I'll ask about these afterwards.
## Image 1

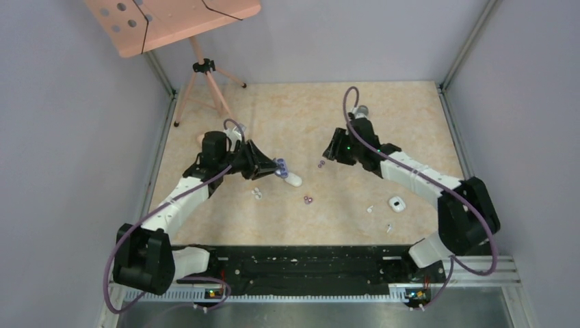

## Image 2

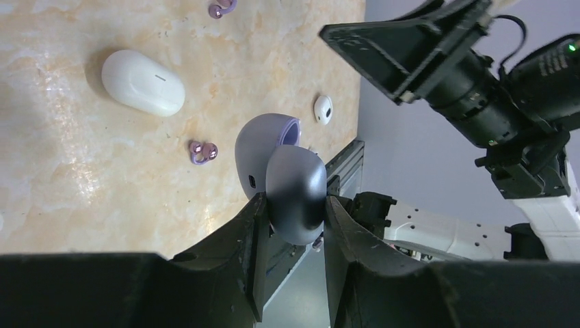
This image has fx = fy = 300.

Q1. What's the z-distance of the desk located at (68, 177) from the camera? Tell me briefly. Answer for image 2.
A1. Maybe 20.6 cm.

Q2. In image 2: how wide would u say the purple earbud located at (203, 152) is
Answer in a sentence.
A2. It's about 2.9 cm across.

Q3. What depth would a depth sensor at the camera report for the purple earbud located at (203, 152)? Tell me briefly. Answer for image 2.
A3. Somewhere near 31.2 cm.

